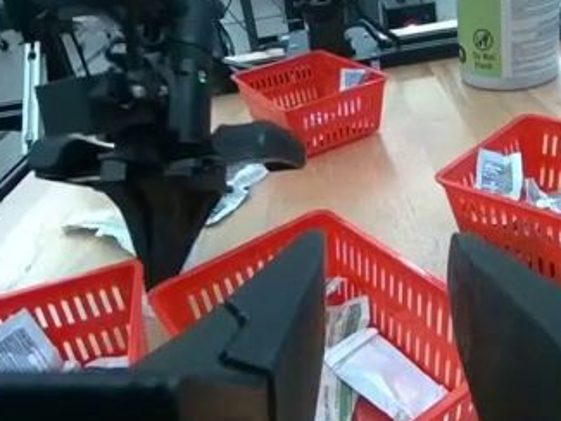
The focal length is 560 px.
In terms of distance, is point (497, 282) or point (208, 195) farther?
point (208, 195)

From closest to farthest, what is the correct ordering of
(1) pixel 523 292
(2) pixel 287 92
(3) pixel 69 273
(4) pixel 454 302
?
(1) pixel 523 292, (4) pixel 454 302, (3) pixel 69 273, (2) pixel 287 92

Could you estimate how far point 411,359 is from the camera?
0.282m

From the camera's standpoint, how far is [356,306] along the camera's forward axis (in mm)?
308

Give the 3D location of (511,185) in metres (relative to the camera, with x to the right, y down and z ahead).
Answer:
(0.145, -0.016, 0.338)

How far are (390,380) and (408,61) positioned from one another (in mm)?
525

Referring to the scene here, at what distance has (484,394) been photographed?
87mm

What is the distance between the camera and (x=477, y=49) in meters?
0.571

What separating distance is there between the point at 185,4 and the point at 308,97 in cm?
32.2

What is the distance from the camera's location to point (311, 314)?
3.19 inches

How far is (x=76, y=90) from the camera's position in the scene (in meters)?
0.316

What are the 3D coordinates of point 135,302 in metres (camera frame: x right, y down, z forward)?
(-0.075, 0.048, 0.309)

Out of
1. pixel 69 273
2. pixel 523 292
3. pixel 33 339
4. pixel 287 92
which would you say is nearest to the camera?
pixel 523 292

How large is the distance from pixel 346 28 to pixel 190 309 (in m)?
0.503

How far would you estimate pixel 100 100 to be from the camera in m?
0.306

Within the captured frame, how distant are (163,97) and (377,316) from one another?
0.171 meters

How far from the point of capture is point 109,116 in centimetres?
31.4

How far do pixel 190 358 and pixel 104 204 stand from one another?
49.4 centimetres

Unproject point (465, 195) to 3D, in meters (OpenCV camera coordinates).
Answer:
(0.115, -0.009, 0.339)

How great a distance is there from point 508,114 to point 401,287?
12.36 inches

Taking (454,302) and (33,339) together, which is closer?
(454,302)

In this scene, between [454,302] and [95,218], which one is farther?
[95,218]

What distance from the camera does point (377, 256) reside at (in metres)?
0.295
